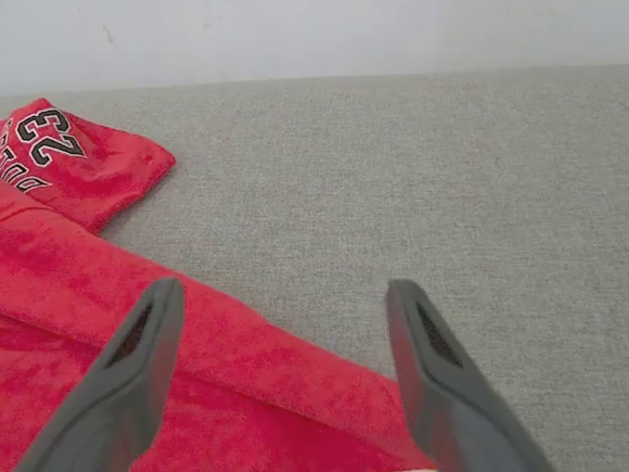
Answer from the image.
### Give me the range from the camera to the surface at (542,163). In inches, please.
12.7

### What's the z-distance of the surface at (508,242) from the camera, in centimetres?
27.4

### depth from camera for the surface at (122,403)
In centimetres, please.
7.8

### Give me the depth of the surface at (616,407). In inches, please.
8.3

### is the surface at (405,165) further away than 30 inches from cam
no

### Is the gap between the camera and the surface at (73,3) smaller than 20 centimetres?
no

